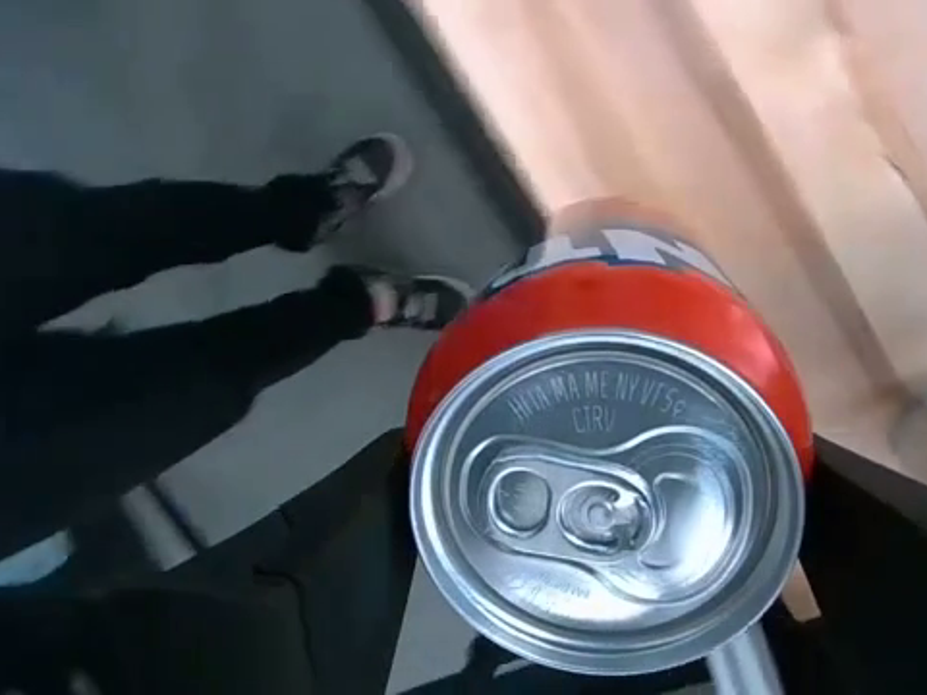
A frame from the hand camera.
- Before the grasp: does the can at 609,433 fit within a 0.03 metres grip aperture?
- no
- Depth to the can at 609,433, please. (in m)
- 0.084 metres
